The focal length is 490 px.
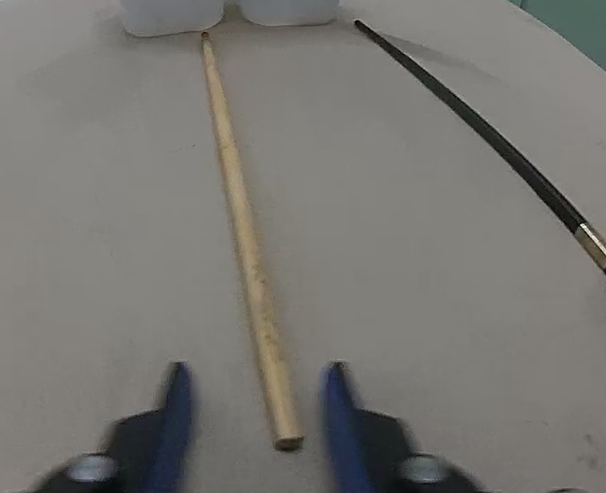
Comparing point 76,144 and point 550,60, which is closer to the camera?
point 76,144

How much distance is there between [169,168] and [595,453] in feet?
0.586

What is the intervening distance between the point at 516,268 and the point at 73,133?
7.48 inches

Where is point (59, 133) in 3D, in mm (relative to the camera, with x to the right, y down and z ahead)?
(-109, -52, 199)

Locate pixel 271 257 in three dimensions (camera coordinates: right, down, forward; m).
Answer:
(-0.010, 0.004, 0.157)

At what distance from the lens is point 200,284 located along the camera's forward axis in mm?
148

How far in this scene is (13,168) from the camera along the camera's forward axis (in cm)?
18.1

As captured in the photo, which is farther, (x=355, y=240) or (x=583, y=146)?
(x=583, y=146)

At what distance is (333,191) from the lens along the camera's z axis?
0.593 feet

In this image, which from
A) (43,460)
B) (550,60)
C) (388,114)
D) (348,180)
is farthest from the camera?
(550,60)

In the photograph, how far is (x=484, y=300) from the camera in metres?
0.151

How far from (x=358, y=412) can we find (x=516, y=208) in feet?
0.397

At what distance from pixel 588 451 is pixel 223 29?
282 millimetres

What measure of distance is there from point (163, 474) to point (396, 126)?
0.177 m

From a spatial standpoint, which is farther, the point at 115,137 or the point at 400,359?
the point at 115,137

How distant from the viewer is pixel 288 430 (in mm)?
117

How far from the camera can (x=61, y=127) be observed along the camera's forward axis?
202 mm

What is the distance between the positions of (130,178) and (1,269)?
60 millimetres

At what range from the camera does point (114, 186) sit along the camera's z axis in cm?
17.6

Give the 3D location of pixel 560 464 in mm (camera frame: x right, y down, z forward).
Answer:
(73, 59, 114)

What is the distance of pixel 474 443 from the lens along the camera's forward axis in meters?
0.118

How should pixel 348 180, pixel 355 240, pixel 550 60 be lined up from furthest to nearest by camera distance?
1. pixel 550 60
2. pixel 348 180
3. pixel 355 240

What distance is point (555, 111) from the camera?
243 mm
